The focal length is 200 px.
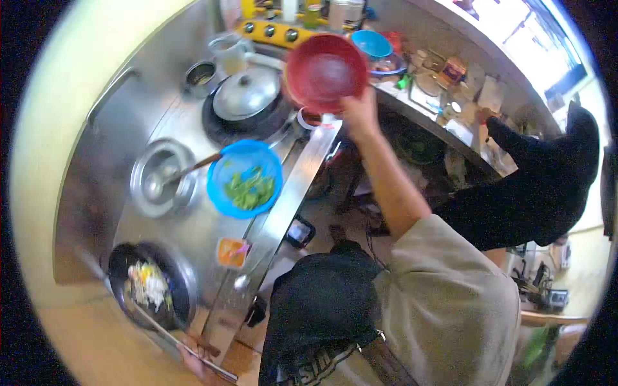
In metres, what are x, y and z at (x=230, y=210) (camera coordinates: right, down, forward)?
(-0.248, 0.059, 0.550)

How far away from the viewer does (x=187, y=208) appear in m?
0.599

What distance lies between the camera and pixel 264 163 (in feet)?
2.152

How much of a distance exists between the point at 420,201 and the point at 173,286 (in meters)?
0.798

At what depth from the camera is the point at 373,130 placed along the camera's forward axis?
0.379 meters

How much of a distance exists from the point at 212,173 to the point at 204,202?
0.583 feet

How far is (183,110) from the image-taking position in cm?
74.1

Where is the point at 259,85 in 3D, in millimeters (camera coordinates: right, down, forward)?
(-189, -362, 596)

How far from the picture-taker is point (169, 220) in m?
0.563

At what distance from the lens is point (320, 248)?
1244mm

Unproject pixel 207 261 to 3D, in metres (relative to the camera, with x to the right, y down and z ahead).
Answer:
(-0.375, 0.250, 0.593)

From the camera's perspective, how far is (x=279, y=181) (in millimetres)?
570

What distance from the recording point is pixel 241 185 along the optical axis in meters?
0.635

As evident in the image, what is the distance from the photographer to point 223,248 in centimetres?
59.1

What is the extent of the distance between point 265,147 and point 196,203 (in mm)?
326

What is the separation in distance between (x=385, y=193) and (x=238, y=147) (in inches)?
18.78
